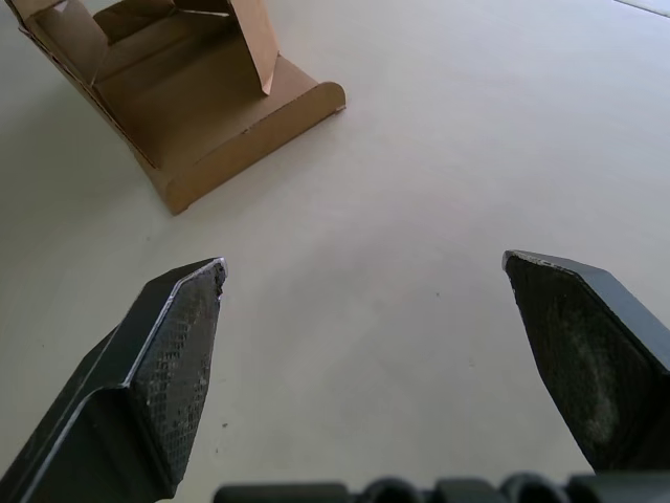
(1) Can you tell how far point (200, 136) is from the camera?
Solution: 21.5 centimetres
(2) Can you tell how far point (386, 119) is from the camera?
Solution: 20.2 centimetres
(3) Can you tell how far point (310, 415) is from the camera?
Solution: 12.8 centimetres
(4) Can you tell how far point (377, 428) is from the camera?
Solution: 12.2 centimetres
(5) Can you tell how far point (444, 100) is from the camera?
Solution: 20.3 centimetres
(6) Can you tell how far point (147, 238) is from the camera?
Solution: 18.4 centimetres
